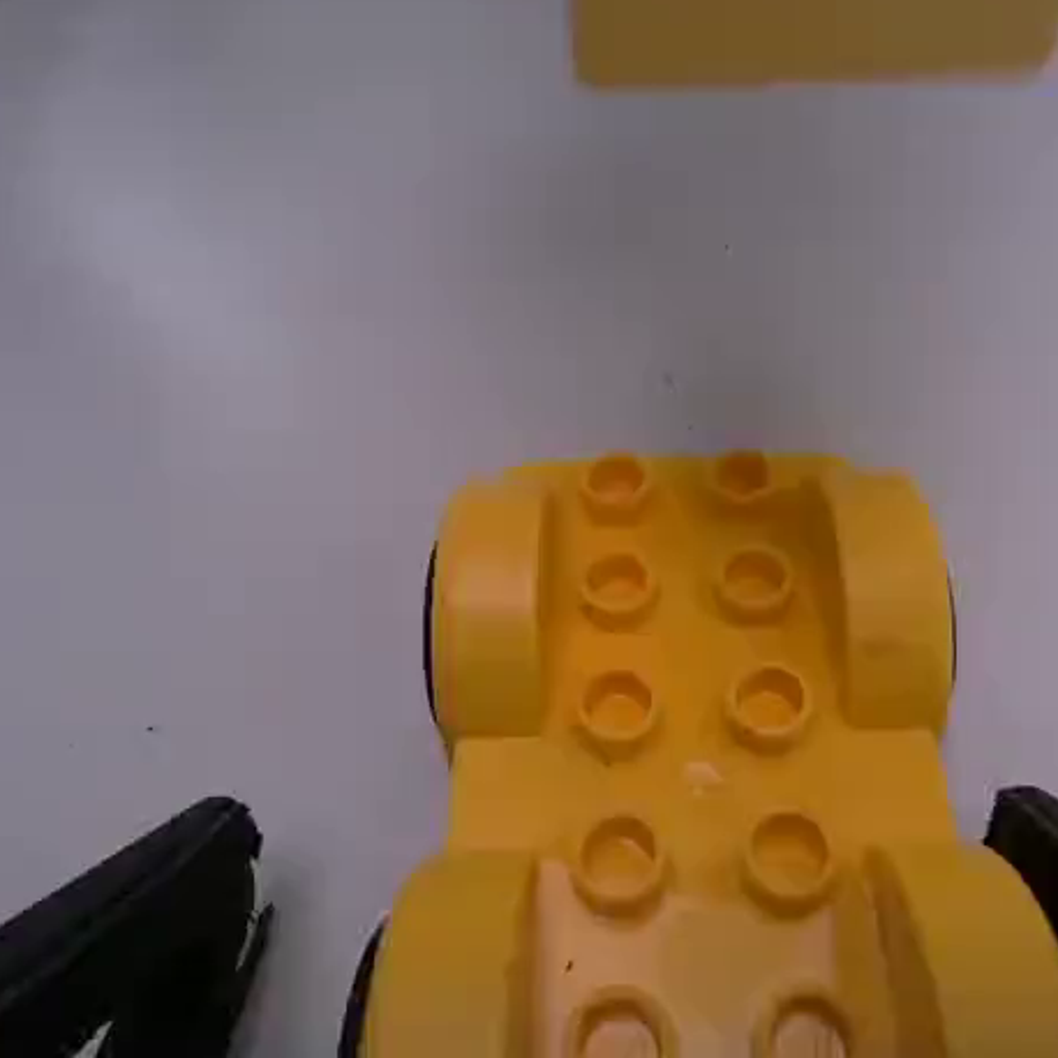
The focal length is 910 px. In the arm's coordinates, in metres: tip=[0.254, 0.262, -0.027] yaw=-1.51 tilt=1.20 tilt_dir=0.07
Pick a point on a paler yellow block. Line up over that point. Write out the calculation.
Paler yellow block: at (703, 860)
Where the gripper would land: (623, 846)
Gap right in the image ≈ 0.008 m
Gap up in the image ≈ -0.004 m
Image right, in the arm's axes = (cos(yaw), sin(yaw)) = (cos(-1.51), sin(-1.51)) = (0.061, -0.998)
Image up, in the arm's axes = (-sin(yaw), cos(yaw)) = (0.998, 0.061)
Move = gap right × image right + gap up × image up = 0.008 × (0.061, -0.998) + (-0.004) × (0.998, 0.061) = (-0.004, -0.008) m
Target = tip + move = (0.254, 0.262) + (-0.004, -0.008) = (0.250, 0.254) m
Length of the move = √((-0.004)² + (-0.008)²) = 0.009 m
Lined up already (within 0.02 m)? 0.009 < 0.02, so yes
